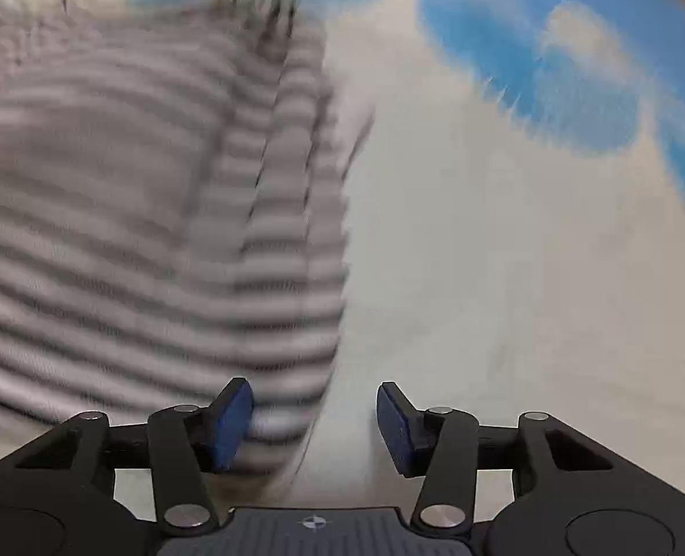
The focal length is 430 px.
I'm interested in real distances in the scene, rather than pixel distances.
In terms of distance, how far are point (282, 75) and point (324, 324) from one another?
0.558 ft

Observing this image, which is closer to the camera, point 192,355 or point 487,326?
point 192,355

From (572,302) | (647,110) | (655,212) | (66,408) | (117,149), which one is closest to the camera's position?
(66,408)

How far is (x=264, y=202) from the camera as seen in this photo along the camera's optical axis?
0.23 meters

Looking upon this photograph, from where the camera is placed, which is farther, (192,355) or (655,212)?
(655,212)

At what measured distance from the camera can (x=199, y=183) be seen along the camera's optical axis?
226 millimetres

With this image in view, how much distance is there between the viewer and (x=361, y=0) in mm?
328

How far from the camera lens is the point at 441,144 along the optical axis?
0.28 metres

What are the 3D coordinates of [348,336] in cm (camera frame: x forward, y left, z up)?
(21.9, -0.3, -2.9)

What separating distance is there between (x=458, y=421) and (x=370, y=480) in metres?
0.12

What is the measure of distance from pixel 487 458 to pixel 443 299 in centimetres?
15.5

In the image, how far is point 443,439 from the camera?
8.3 centimetres

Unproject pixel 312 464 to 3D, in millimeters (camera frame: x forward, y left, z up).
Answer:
(192, 13, -87)

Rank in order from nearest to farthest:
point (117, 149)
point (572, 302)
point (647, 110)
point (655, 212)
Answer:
1. point (117, 149)
2. point (572, 302)
3. point (655, 212)
4. point (647, 110)

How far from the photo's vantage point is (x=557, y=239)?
10.91 inches

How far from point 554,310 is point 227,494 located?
0.712 feet

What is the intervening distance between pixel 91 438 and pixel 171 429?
18 millimetres

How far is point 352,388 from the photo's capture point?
0.688 feet

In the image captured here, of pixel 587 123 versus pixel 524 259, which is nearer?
pixel 524 259

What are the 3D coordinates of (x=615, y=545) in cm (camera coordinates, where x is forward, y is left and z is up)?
(4.4, -4.0, -3.7)

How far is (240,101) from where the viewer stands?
25.2cm

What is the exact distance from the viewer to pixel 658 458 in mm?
235

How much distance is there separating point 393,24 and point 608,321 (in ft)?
0.94
